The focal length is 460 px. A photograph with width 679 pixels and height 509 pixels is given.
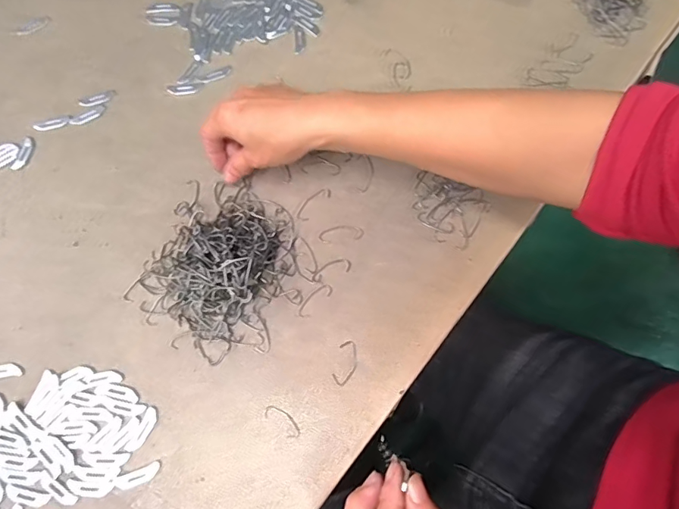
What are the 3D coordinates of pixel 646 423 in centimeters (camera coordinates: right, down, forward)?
(22.3, 12.3, 33.6)

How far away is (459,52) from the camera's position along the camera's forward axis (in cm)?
46.5

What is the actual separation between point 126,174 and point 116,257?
0.083 metres

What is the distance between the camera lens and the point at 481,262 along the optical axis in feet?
1.321

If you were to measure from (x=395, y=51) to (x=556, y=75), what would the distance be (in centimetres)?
16.0

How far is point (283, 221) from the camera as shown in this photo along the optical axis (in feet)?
1.374

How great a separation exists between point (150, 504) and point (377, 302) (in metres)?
0.237

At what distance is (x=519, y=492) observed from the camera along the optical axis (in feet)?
1.250

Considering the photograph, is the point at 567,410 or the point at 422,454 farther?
the point at 422,454

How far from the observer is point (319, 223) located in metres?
0.418

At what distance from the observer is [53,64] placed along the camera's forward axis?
1.569 feet

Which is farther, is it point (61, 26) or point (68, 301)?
point (61, 26)

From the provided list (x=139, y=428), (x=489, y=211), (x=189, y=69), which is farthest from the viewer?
(x=189, y=69)

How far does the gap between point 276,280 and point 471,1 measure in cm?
35.4

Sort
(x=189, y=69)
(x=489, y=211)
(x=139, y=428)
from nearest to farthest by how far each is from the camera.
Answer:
(x=139, y=428)
(x=489, y=211)
(x=189, y=69)

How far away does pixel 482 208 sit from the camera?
0.415 m

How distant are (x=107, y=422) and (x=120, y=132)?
0.884ft

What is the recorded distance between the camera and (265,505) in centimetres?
35.4

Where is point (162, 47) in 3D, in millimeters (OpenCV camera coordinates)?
(-183, -215, 479)

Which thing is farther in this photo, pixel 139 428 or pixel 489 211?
pixel 489 211

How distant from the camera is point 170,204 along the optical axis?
430mm

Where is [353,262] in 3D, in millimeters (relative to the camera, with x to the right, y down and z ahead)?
(12, 7, 408)

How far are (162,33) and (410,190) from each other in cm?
31.0
